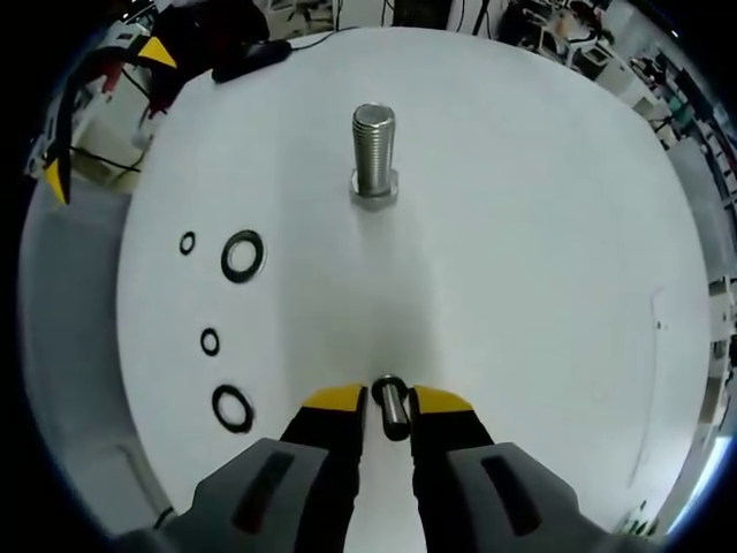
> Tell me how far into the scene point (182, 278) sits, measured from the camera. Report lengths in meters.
about 0.141 meters
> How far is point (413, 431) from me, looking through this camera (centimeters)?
about 7.7 centimeters
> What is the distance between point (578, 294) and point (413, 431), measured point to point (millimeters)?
about 161 millimeters
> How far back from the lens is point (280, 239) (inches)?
about 5.7 inches
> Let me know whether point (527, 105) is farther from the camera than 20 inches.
no
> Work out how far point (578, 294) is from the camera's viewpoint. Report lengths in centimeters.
about 14.1 centimeters
